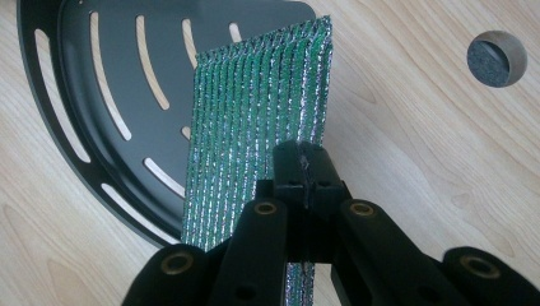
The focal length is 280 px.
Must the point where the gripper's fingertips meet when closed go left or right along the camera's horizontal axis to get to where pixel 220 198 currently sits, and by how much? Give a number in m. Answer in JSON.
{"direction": "left", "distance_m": 0.035}

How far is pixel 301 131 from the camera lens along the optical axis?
11.4 centimetres

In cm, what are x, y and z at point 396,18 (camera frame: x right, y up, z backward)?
(10.9, 11.5, -23.6)

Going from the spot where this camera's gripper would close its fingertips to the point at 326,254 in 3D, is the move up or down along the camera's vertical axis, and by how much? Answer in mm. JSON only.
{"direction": "down", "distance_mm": 23}

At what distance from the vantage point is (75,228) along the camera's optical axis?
225 millimetres

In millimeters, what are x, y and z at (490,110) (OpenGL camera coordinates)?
(184, 35, -228)

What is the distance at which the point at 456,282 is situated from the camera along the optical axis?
5.5cm

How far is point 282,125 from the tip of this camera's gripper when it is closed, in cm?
2.0

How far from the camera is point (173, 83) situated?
0.234 metres

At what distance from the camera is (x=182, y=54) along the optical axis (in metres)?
0.236

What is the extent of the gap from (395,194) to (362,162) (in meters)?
0.037

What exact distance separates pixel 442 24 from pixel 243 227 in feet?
0.857

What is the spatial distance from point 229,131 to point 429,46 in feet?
0.648

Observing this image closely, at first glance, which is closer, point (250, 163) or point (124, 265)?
point (250, 163)

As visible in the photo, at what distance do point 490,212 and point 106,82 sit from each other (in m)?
0.336

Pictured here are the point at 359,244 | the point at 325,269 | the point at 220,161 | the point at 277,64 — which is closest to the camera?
the point at 359,244

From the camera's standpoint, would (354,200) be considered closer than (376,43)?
Yes

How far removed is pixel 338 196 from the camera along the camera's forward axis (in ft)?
0.257

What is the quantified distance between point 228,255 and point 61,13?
28.6 centimetres

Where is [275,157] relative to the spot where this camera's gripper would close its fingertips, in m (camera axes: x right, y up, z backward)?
(-0.007, 0.005, 0.015)

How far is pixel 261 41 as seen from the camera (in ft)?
0.420

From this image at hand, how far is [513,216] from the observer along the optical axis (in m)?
0.221

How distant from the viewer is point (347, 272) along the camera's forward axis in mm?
69

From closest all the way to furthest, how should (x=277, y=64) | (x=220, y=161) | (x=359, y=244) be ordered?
(x=359, y=244), (x=277, y=64), (x=220, y=161)

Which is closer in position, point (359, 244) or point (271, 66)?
point (359, 244)

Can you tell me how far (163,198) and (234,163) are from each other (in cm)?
11.3

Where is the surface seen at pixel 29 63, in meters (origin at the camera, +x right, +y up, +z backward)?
(-0.172, 0.064, -0.198)
